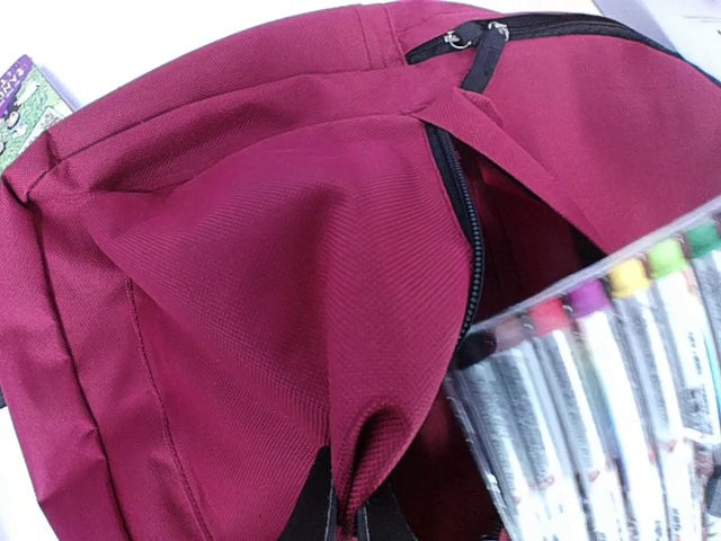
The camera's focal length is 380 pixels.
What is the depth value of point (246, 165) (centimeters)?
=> 13.5cm.
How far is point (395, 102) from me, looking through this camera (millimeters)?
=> 149mm.
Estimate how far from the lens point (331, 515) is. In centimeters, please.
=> 6.4cm.
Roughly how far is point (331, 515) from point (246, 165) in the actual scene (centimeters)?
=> 11.6cm.
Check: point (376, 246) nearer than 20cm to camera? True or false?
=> True.
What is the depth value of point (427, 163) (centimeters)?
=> 12.7cm.
